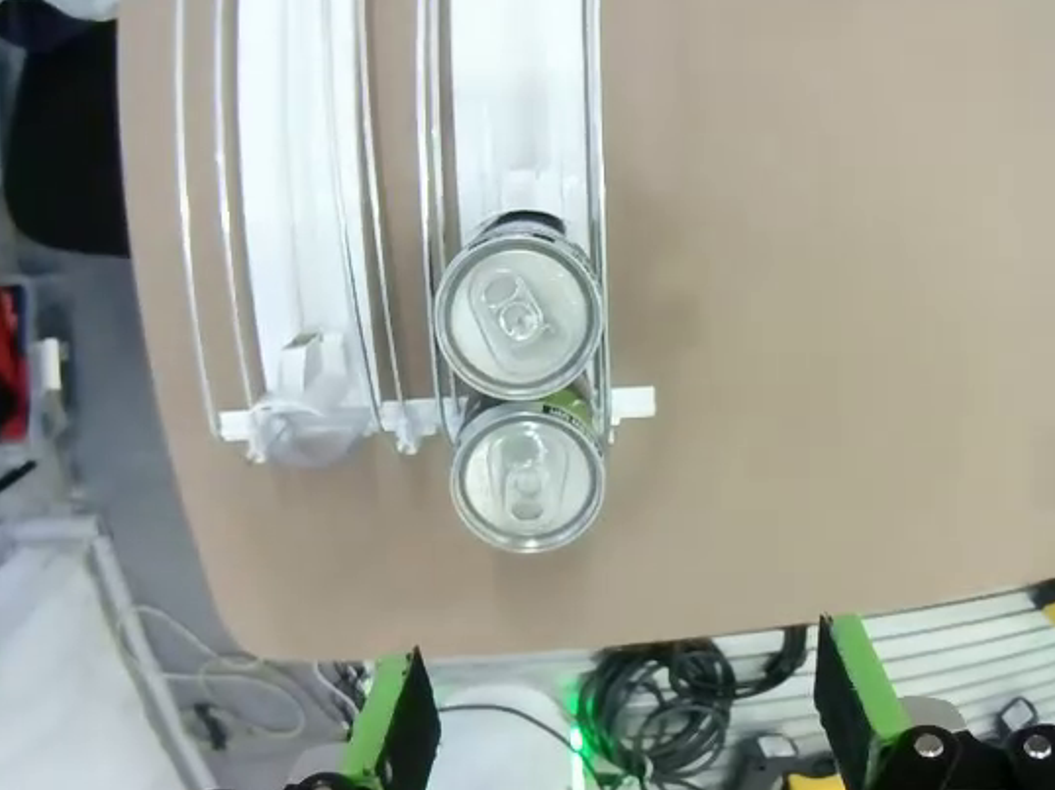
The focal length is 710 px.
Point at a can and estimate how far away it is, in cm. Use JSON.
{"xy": [518, 306], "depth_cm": 22.4}
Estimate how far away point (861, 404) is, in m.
0.403
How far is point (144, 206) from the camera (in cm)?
33.0
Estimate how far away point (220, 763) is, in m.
1.580
